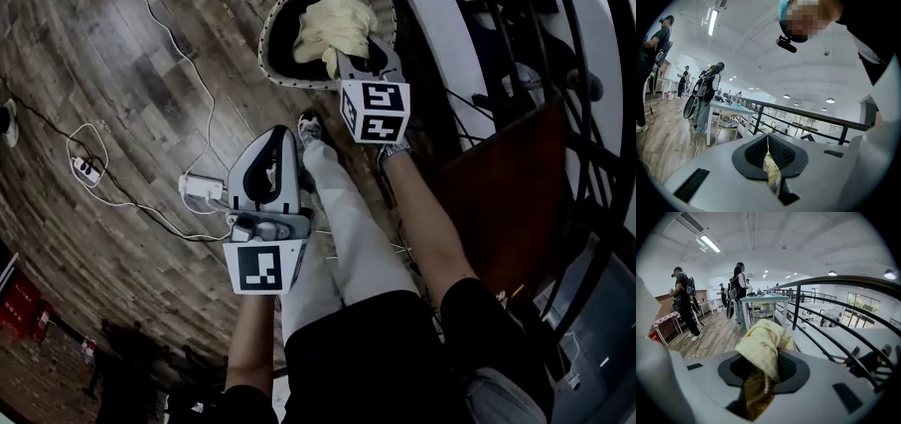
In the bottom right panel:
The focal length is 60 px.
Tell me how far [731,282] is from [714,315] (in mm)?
2520

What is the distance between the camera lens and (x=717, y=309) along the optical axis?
302.2cm

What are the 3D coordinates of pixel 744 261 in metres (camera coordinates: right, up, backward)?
(-1.057, 3.060, -2.619)

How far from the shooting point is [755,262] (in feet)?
9.00

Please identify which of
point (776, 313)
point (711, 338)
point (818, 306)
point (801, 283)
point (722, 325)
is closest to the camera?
point (801, 283)

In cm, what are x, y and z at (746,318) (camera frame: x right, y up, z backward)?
(-31.3, -0.4, -107.0)

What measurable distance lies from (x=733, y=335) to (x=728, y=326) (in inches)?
20.66

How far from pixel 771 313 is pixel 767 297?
0.32 m

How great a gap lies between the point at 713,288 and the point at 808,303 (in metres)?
6.91

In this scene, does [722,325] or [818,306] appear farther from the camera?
[818,306]

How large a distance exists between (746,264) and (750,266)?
0.24 m

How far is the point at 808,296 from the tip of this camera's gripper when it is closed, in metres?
0.91

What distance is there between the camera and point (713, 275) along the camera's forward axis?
101.55 inches

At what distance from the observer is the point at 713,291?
3264mm

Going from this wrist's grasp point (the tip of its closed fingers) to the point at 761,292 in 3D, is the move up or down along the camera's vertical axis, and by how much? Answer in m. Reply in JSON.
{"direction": "up", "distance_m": 0.597}

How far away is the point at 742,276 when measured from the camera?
3.454 feet

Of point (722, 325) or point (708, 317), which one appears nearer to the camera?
point (722, 325)

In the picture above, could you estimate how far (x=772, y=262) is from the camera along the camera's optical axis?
2800 millimetres

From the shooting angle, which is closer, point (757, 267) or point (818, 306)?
point (757, 267)

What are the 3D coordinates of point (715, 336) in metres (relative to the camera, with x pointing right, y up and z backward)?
(-1.129, -0.436, -1.197)

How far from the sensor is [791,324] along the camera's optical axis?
1.42 metres

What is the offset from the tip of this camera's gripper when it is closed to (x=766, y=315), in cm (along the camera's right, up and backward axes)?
(3.2, 9.1, -93.0)

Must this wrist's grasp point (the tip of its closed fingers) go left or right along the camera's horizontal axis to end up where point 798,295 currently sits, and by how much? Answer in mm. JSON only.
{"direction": "right", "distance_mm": 554}

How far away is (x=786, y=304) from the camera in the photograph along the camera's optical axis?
3.362 feet

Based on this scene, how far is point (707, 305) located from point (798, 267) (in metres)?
6.10

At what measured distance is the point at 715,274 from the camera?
8.465 ft

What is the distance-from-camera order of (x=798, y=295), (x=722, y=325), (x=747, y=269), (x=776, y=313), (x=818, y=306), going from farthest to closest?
(x=818, y=306)
(x=747, y=269)
(x=776, y=313)
(x=722, y=325)
(x=798, y=295)
